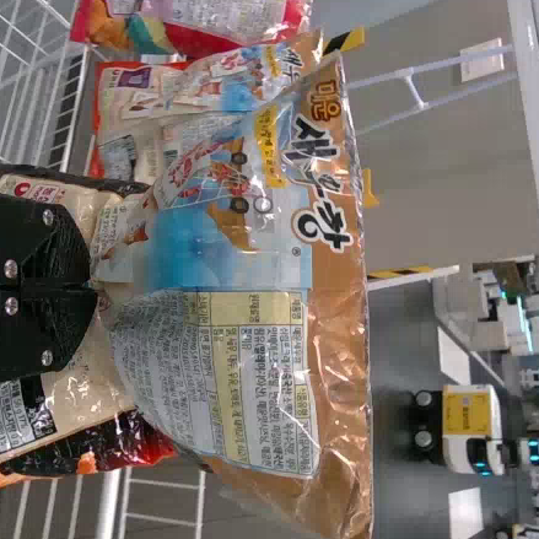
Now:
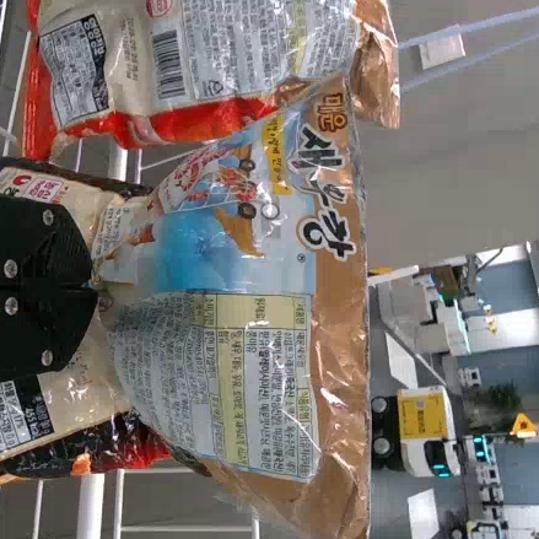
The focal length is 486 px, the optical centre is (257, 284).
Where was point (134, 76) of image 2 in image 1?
[148, 178]
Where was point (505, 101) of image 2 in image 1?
out of view
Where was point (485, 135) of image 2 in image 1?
[518, 149]
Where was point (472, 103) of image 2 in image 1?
[506, 117]
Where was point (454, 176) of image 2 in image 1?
[489, 185]
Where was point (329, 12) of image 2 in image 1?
hidden
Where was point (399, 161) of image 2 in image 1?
[434, 170]
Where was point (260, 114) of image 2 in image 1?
hidden
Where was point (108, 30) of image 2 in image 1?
[135, 146]
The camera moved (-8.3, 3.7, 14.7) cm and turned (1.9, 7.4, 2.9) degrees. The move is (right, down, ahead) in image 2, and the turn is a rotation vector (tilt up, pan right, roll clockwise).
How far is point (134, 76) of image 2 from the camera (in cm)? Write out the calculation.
Match in image 1: (148, 178)
Lens distortion: small
Without the rotation = (148, 178) rotated by (-1.9, -7.4, -2.9) degrees = (76, 198)
Disparity in y = 198 - 76 = 122 px
Pixels from centre = 198 - 284 = -86 px
Depth = (focal length × move down - pixels from centre × move ahead) / disparity = (486 × 3.7 - (-86) × 14.7) / 122 = (1798.2 - (-1264.2)) / 122 = 3062.4 / 122 = 25.1 cm
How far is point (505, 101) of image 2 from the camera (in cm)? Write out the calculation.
Match in image 1: out of view, so can't triangulate
Estimated depth ≈ 129.7 cm
